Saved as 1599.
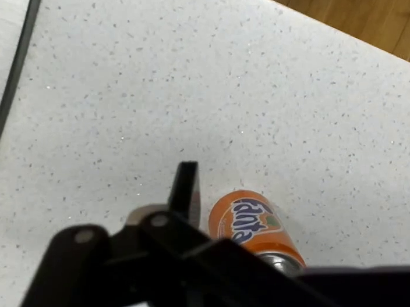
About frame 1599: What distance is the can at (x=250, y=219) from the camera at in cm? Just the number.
30.5
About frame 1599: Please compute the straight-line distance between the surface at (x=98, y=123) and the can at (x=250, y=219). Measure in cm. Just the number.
13.9
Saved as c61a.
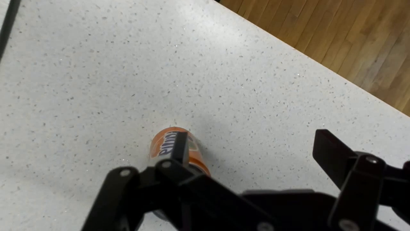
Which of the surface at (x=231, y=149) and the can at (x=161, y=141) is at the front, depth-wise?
can at (x=161, y=141)
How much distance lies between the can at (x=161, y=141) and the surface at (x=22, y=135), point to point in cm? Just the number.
15.4
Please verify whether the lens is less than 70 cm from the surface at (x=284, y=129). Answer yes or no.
Yes.
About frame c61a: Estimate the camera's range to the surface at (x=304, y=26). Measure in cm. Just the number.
122.9
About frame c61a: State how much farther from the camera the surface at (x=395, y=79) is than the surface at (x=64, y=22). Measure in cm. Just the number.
114.9
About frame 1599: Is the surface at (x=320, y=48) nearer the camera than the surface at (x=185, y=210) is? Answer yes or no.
No.
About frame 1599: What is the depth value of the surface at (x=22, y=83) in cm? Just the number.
32.5
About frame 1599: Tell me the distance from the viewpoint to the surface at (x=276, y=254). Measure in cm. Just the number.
25.8
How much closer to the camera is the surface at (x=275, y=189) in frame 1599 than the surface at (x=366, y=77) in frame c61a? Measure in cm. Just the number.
99.2
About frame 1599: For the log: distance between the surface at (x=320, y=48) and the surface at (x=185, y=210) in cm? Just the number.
25.8
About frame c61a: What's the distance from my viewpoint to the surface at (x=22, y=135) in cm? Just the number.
25.8
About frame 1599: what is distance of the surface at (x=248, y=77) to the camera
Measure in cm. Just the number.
34.0
